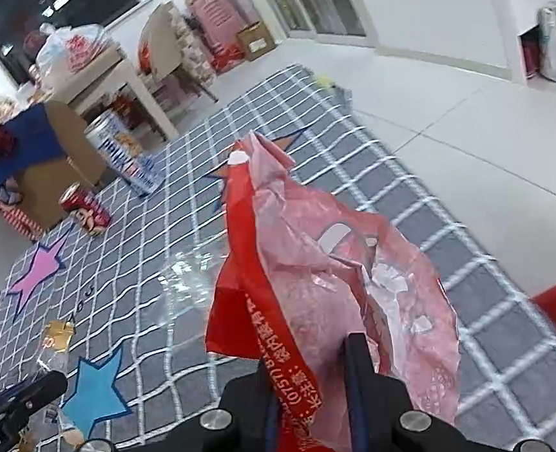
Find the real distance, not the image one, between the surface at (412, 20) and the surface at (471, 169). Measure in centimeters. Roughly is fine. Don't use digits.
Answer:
Eighty-nine centimetres.
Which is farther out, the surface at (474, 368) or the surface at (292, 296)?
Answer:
The surface at (474, 368).
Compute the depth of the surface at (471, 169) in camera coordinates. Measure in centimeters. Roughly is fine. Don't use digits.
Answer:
One hundred eight centimetres.
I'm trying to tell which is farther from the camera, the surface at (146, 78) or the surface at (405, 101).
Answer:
The surface at (146, 78).
